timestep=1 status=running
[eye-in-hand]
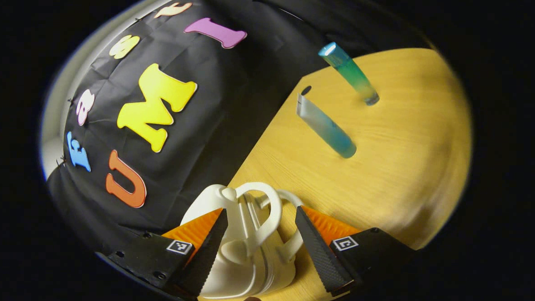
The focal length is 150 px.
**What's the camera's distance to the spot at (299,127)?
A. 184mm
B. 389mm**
B

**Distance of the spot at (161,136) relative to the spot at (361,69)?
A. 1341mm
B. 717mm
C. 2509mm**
B

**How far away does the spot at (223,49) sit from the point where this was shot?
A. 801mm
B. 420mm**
B

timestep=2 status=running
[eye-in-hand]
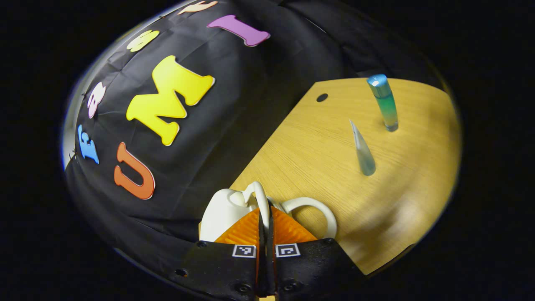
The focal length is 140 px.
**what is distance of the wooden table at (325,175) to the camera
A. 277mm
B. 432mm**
A

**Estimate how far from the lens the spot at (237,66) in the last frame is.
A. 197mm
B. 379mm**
B

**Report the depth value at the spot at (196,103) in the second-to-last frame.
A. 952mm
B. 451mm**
B

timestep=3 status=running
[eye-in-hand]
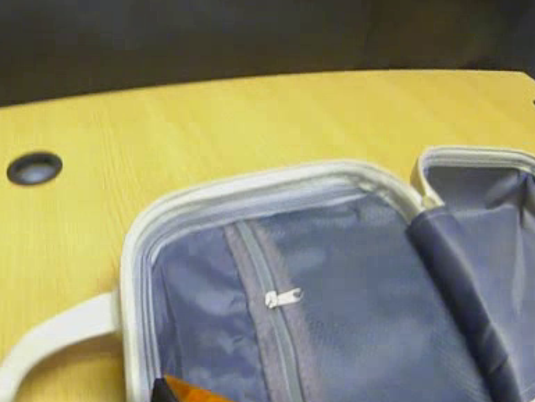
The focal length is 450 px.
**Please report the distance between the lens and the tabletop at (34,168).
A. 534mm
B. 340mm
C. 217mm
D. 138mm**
B

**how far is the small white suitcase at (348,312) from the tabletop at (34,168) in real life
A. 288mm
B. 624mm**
A

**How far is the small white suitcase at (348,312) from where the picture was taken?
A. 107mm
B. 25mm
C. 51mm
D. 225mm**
D

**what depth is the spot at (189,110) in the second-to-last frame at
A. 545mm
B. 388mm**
B

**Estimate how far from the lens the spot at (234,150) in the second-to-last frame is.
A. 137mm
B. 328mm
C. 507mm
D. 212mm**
C

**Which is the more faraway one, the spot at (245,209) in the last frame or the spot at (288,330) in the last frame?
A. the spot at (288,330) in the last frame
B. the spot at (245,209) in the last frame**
B

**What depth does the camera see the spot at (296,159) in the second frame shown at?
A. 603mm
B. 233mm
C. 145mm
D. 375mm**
D

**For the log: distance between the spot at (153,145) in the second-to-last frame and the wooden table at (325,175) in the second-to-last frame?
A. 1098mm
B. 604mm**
B

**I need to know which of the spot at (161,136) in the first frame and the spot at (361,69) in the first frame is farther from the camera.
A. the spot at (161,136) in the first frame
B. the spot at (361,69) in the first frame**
A

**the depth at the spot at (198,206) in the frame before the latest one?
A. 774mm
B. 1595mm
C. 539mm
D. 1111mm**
C

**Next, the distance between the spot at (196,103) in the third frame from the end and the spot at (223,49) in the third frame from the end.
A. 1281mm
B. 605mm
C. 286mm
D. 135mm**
C

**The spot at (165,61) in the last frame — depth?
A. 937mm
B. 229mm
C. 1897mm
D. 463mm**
D

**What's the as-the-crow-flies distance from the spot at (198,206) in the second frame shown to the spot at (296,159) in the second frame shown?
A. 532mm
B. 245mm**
A

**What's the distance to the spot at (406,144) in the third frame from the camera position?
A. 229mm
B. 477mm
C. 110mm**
B

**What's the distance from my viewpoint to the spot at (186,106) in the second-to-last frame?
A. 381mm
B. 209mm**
A

